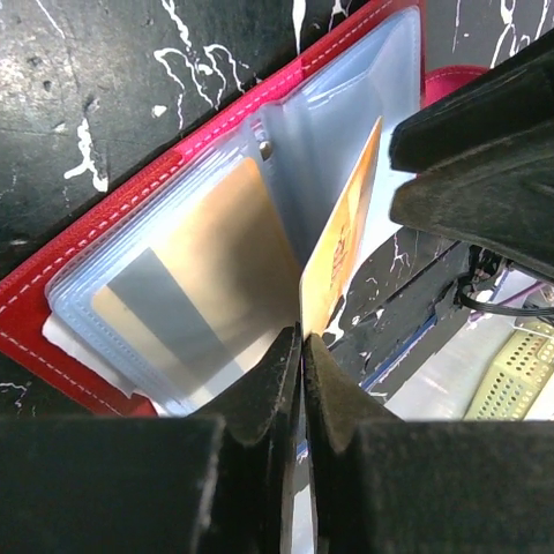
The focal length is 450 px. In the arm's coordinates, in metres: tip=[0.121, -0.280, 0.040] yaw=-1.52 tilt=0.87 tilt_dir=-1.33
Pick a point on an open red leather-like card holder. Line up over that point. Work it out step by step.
Open red leather-like card holder: pixel (15, 319)
Where the gripper would land: (270, 317)
Error right in the image: about -0.065 m
Error up in the image: about 0.045 m
Image right, in the arm's axes = (cos(yaw), sin(yaw)) = (cos(-1.52), sin(-1.52)) = (0.051, -0.999)
Image up, in the arm's axes = (-sin(yaw), cos(yaw)) = (0.999, 0.051)
Move = error right * image right + error up * image up = -0.065 * (0.051, -0.999) + 0.045 * (0.999, 0.051) = (0.042, 0.067) m
Goal = tip + move = (0.121, -0.280) + (0.042, 0.067) = (0.163, -0.213) m
Length of the move = sqrt(0.042^2 + 0.067^2) = 0.079 m
Already lined up (within 0.02 m)? 0.079 >= 0.02, so no
